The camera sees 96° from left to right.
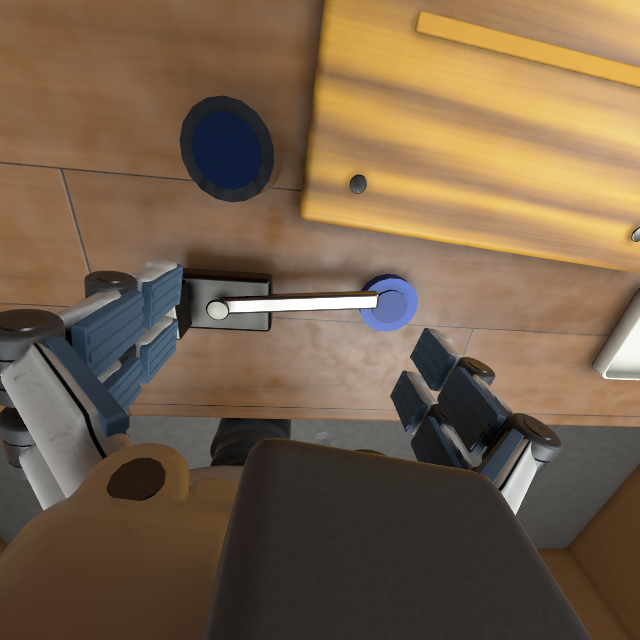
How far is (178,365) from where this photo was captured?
0.364m

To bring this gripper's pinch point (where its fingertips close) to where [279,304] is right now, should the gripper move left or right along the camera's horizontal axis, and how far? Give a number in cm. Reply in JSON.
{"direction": "left", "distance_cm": 3.0}

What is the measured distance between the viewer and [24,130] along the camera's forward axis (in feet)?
0.813

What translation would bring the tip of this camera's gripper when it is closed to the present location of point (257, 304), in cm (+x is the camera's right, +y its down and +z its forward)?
(-5.2, -2.5, 13.6)

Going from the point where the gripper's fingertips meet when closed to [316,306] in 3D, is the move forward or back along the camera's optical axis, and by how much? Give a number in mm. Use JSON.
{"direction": "forward", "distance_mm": 141}

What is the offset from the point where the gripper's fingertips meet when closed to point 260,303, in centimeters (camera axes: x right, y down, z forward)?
(-4.9, -2.6, 13.6)

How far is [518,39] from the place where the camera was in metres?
0.222

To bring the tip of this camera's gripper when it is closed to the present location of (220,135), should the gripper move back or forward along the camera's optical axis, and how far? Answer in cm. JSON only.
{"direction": "forward", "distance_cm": 3.1}

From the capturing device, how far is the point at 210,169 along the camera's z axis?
189 mm

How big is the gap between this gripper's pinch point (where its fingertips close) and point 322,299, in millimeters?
141

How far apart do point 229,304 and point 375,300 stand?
0.145 meters

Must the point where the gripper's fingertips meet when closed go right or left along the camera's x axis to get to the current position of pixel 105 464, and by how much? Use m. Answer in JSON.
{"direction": "left", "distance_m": 0.024}

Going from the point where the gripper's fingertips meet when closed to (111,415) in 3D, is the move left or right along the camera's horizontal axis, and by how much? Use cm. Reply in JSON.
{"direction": "left", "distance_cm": 2.9}

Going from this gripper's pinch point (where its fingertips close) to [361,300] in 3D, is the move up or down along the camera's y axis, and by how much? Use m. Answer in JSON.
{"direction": "up", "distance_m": 0.029}

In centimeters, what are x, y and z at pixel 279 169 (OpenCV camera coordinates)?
(-3.5, -13.0, 24.8)

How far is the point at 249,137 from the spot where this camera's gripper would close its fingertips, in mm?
134

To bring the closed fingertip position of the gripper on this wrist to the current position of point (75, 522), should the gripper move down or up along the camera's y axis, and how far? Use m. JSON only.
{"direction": "down", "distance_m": 0.016}

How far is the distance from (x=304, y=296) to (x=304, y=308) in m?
0.012

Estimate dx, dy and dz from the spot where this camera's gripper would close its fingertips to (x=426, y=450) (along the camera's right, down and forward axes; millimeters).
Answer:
(56, 47, -25)
